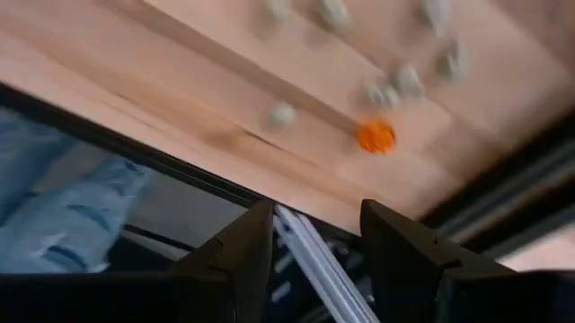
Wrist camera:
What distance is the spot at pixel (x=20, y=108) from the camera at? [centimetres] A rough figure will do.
Approximately 19 cm

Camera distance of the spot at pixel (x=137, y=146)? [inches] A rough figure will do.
Approximately 8 in

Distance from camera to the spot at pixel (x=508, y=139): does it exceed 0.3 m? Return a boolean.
False

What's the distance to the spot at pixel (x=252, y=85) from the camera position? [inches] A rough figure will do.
Approximately 7 in

